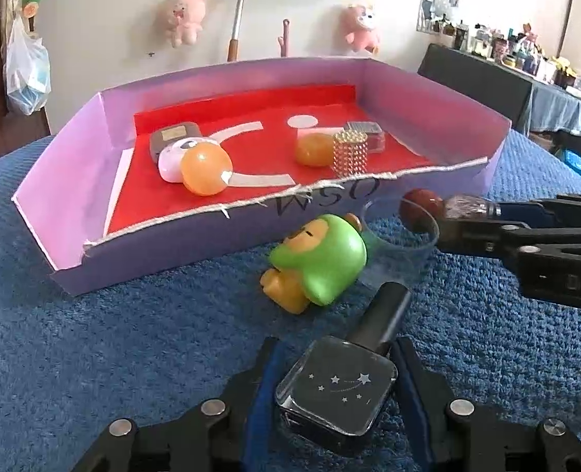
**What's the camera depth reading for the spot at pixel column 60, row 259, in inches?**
roughly 5.8 inches

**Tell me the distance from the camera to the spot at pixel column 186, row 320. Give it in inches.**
roughly 5.7 inches

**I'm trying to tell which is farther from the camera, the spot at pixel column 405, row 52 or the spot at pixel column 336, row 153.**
the spot at pixel column 405, row 52

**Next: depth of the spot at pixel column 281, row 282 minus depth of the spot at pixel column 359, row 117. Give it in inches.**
roughly -7.9 inches

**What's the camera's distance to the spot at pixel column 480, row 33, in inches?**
roughly 46.3 inches

